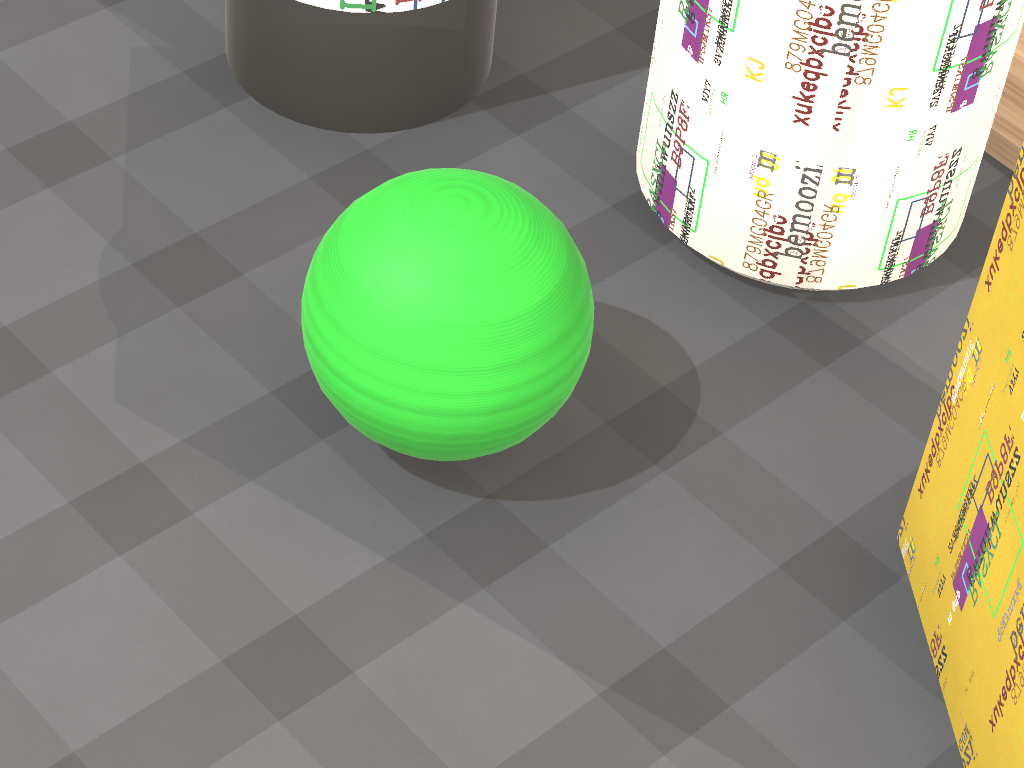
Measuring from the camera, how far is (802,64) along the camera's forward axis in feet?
1.628

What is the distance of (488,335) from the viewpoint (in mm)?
454

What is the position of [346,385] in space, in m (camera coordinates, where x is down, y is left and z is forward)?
(0.000, 0.036, 0.466)

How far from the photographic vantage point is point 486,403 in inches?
18.10

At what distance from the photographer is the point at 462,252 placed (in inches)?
17.89

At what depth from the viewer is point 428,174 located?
473 millimetres

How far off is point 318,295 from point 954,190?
17.2 centimetres

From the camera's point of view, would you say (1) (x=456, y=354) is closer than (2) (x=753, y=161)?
Yes

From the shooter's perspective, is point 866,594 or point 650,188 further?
point 650,188

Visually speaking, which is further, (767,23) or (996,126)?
(996,126)

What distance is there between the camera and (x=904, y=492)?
19.82 inches

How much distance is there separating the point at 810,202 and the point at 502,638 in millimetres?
139

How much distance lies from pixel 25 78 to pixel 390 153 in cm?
10.4

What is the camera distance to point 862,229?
1.738ft

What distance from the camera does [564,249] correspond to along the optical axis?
0.470 meters

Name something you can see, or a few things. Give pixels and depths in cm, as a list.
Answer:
- ball (447,314): 45.2 cm

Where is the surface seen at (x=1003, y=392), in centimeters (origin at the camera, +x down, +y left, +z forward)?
(0.2, -9.8, 42.2)

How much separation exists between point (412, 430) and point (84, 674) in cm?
8.7
